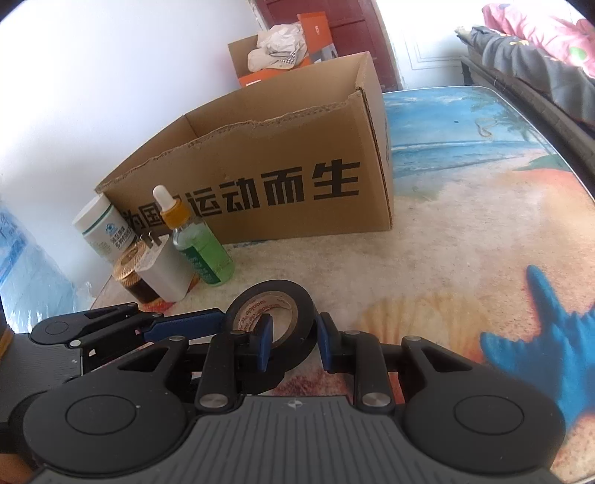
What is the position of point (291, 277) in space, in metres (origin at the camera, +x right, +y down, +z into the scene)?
(-0.003, 0.018, 0.210)

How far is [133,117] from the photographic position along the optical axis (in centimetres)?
80.8

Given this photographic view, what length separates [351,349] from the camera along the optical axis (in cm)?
9.0

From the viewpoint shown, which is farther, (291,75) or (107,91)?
(107,91)

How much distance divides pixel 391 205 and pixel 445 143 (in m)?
0.15

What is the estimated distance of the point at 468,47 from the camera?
0.71 metres

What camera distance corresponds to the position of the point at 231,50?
110.6 centimetres

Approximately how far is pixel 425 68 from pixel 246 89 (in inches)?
71.23

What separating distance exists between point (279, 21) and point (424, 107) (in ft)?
6.05

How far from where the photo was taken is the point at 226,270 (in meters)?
0.23

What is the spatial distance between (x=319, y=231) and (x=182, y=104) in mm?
1137

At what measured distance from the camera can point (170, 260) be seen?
22.9cm

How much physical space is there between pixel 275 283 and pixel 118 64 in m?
1.11

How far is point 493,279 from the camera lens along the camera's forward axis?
0.471 feet

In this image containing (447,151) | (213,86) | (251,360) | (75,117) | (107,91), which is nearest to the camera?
(251,360)

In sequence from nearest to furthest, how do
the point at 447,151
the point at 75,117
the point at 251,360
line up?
the point at 251,360, the point at 447,151, the point at 75,117

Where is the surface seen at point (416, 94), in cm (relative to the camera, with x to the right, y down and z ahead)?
(21.8, -28.7, 40.7)

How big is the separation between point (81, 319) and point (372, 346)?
176 mm

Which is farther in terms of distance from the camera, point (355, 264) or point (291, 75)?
point (291, 75)

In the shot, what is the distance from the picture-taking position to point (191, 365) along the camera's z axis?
85mm

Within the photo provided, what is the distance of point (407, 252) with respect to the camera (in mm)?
186

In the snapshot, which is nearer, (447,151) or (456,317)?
(456,317)

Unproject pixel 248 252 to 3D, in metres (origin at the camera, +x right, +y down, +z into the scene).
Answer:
(-0.042, -0.001, 0.249)
